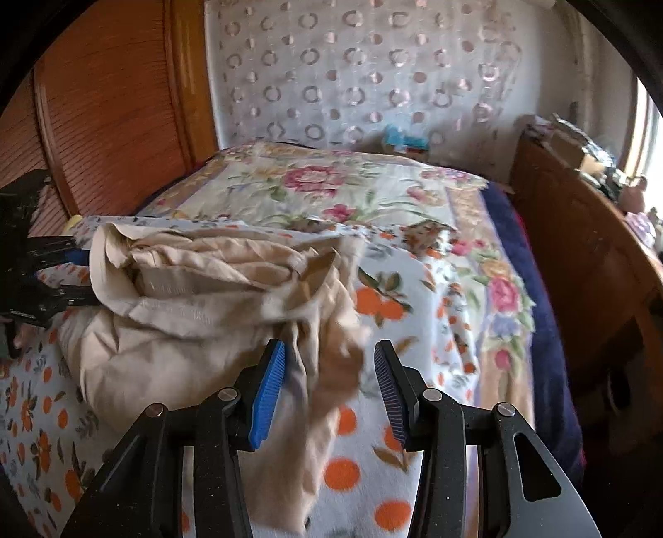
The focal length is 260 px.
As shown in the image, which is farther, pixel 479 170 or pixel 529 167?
pixel 479 170

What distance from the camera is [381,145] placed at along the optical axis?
5.206 feet

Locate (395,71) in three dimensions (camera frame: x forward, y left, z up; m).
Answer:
(1.186, -0.393, 1.318)

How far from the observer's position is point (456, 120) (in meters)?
1.281

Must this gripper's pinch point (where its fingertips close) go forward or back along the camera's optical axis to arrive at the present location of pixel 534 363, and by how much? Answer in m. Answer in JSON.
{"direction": "forward", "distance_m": 0.284}

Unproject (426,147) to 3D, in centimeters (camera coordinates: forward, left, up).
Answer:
(140.5, -59.7, 85.5)

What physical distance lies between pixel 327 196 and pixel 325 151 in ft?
1.540

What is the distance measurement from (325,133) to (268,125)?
45.1 centimetres

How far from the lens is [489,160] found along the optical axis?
4.511 feet

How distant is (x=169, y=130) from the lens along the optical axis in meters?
0.851

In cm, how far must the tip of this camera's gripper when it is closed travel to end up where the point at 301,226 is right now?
64.7

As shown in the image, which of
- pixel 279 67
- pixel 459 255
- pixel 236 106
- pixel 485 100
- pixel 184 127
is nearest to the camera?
pixel 459 255

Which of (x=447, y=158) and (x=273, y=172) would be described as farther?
(x=447, y=158)

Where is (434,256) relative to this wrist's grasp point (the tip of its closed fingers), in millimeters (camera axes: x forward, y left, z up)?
(432, -232, 94)

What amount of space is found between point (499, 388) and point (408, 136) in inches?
61.76

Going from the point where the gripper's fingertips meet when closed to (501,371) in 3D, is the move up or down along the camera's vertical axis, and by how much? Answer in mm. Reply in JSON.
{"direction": "down", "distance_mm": 139}

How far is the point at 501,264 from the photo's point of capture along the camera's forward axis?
2.053 feet

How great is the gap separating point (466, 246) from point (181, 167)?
125.6cm

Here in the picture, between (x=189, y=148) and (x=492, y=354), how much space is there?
1.436 m

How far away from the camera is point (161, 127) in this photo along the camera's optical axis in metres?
0.801

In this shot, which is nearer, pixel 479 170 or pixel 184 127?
pixel 184 127

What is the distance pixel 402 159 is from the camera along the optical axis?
1074mm

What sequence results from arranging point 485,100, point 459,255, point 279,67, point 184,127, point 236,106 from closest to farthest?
point 459,255
point 184,127
point 485,100
point 279,67
point 236,106

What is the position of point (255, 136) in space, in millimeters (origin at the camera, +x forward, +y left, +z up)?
(1730, 597, 1133)

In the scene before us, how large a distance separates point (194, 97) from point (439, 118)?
171.7 centimetres

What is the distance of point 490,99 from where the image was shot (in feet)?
3.529

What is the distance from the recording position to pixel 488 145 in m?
1.308
